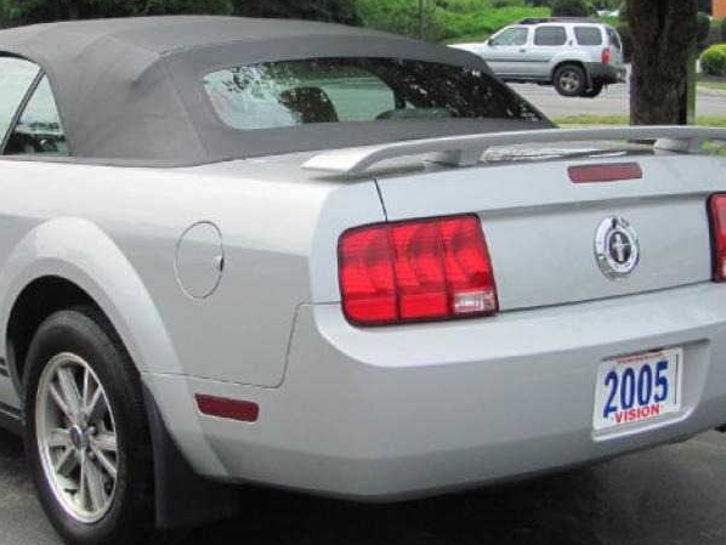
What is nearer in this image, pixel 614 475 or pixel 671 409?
pixel 671 409

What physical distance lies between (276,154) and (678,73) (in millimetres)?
5758

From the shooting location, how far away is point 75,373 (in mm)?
3697

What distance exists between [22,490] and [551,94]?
27464 millimetres

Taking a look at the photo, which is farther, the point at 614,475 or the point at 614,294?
the point at 614,475

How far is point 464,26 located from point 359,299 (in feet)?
255

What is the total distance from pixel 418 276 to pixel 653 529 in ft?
4.87

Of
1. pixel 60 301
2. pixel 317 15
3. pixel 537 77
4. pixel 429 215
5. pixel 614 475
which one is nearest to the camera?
pixel 429 215

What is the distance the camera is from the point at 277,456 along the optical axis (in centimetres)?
312

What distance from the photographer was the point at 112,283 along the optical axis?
3428mm

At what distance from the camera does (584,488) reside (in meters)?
4.37

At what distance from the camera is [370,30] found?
498 cm

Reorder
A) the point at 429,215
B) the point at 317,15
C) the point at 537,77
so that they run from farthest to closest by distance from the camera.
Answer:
the point at 317,15 → the point at 537,77 → the point at 429,215

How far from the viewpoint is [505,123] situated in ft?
14.8

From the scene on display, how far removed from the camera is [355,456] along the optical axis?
2995mm

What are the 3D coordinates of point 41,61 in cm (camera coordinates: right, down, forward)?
(-110, -73, 418)

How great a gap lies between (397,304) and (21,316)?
58.2 inches

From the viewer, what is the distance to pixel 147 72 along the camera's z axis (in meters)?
3.87

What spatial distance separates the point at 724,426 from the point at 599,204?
90 centimetres

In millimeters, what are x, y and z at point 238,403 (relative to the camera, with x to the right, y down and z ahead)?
(-318, 335, 3153)

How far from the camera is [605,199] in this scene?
3.37 m

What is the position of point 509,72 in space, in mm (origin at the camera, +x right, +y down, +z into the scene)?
(3618, -4978, 31085)

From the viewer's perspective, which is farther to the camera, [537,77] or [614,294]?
[537,77]
